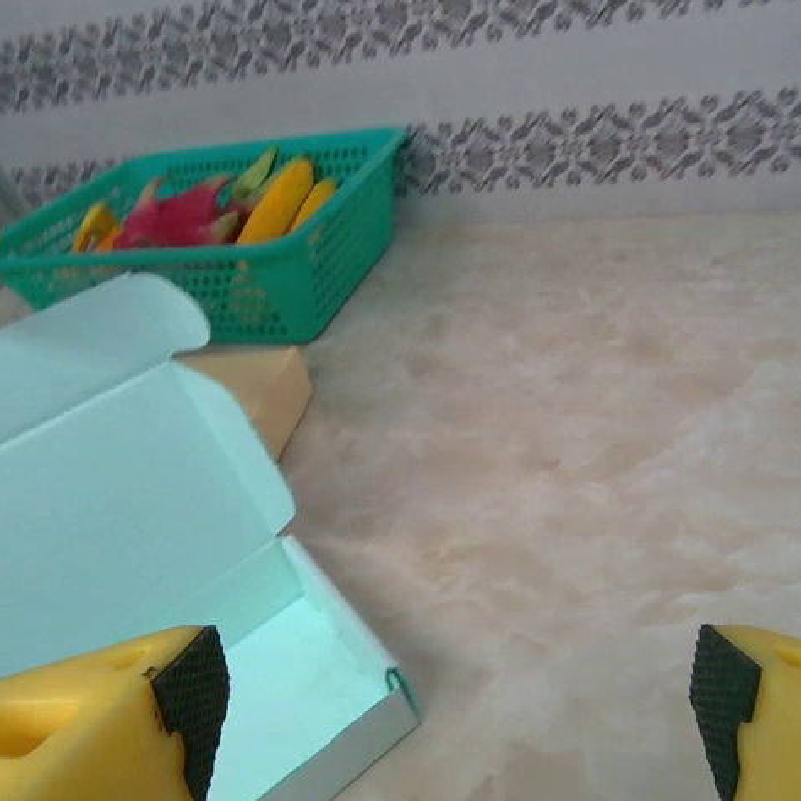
Scanning this image right to left, as in Arabic, would you reach the paper box at 105,502 after or before the centre?
After
Which way should the tan box at 266,379 slide to reach the farther side edge of the photo, left or right?
Right
